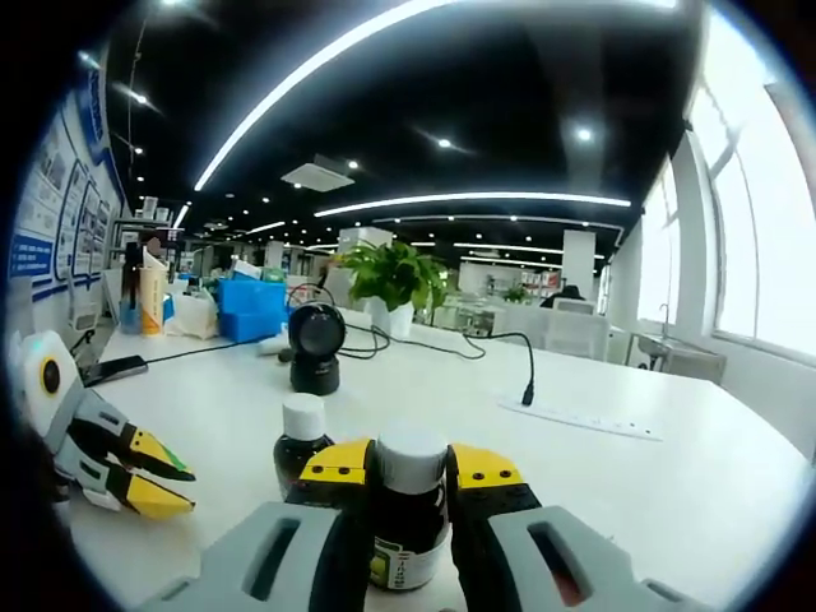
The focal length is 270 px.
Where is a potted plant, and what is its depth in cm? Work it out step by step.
Position in the image: (400, 279)
Opposite edges: (359, 244), (420, 308)
Size in pixels = √((420 - 359)² + (308 - 244)²) = 88 px
Actual size ≈ 28.2 cm
Depth = focal length × actual size / size in pixels = 270 × 28.2 / 88 = 86.5 cm
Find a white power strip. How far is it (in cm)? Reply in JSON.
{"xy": [619, 427], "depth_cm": 32.2}
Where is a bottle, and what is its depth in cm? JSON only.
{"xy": [304, 439], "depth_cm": 14.3}
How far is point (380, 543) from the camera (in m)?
0.086
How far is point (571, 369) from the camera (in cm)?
68.0
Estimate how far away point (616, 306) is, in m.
4.248
